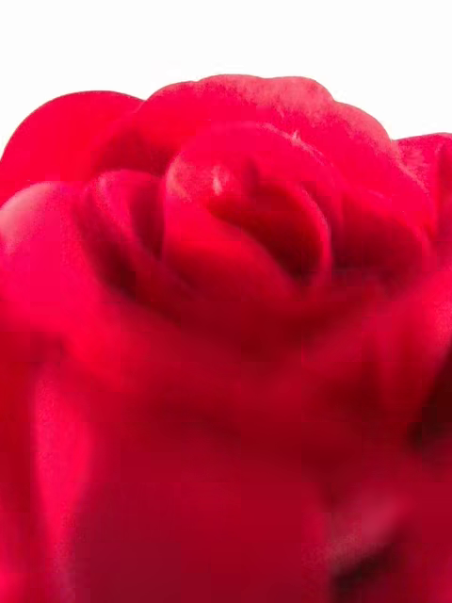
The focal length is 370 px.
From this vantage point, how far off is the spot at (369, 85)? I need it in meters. About 0.181 meters.
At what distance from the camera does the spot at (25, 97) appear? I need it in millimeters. About 207 millimeters.
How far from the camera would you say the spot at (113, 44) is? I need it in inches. About 7.6 inches.
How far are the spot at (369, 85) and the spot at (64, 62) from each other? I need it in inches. About 6.3 inches.
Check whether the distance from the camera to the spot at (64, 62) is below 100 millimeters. Nope.
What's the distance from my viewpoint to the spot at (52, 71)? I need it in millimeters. About 201 millimeters.
